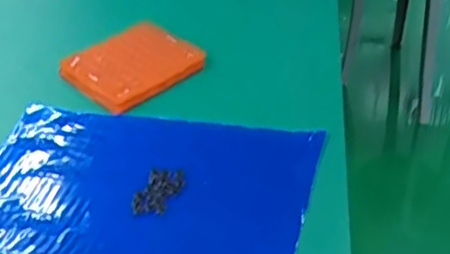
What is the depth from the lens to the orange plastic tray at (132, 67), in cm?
52.5
